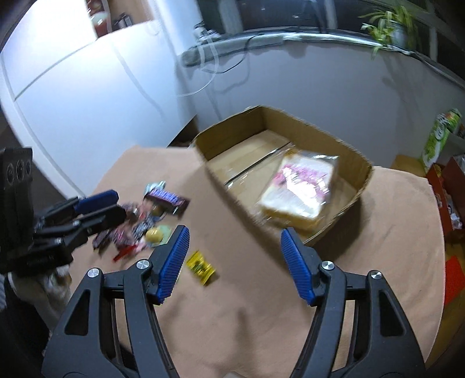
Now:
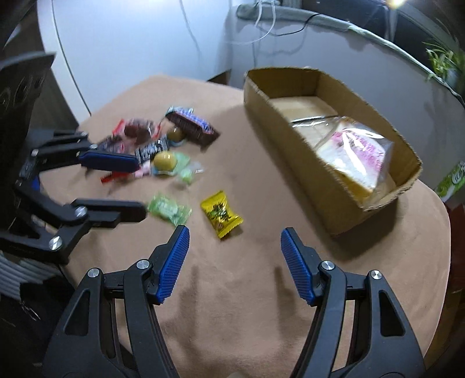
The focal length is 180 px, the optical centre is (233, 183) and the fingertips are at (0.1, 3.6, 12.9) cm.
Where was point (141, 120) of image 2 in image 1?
[128, 204]
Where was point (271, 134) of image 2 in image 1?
[223, 193]
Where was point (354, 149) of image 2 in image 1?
[296, 182]
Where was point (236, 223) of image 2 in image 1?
[210, 273]
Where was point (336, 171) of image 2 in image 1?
[277, 213]
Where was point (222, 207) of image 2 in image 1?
[199, 262]
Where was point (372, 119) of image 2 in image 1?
[316, 139]
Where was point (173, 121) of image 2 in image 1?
[151, 200]
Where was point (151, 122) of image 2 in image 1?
[136, 204]
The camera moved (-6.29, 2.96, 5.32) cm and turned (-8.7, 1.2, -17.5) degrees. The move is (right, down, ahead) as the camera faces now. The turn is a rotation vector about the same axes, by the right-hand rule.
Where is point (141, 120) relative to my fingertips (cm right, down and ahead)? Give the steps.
In image 1: (128, 204)
Lens distortion: too large to triangulate
Estimated depth: about 23.7 cm
Right of the camera: about -14.2 cm
Down from the camera: about -9.6 cm
Offset = (right, down, depth) - fingertips = (-14.2, -9.6, 23.7) - (0.1, 3.6, 12.9) = (-14.3, -13.2, 10.8) cm
Is that point where the fingertips would close? no
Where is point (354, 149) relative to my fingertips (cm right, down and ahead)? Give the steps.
In image 1: (296, 182)
Lens distortion: too large to triangulate
Estimated depth: about 17.4 cm
Right of the camera: about 14.2 cm
Down from the camera: about -4.0 cm
Offset = (right, down, depth) - fingertips = (14.2, -4.0, 17.4) - (0.1, 3.6, 12.9) = (14.1, -7.6, 4.5) cm
Is that point where the fingertips would close? no
